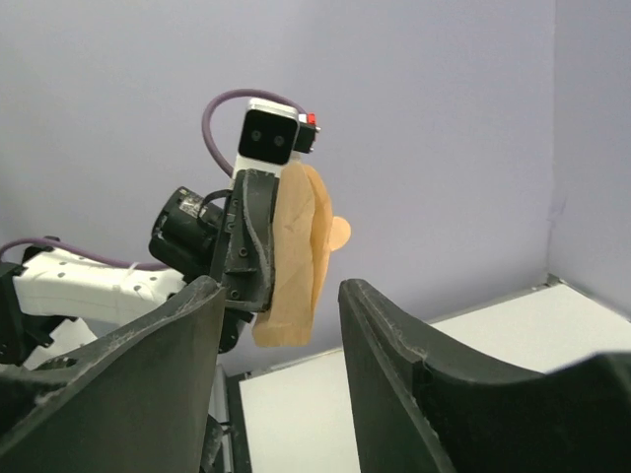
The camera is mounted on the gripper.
how far away is the spot at pixel <429, 252> from the camera in this shot

Somewhere near 883 millimeters.

how far away is the spot at pixel <260, 79> from the camera in this shot

Somewhere near 675 millimeters.

how far away is the spot at pixel <368, 402> from the camera in this shot

Somewhere near 102 millimeters.

how far away is the spot at pixel <393, 105> from the camera in this shot

Somewhere near 750 millimeters.

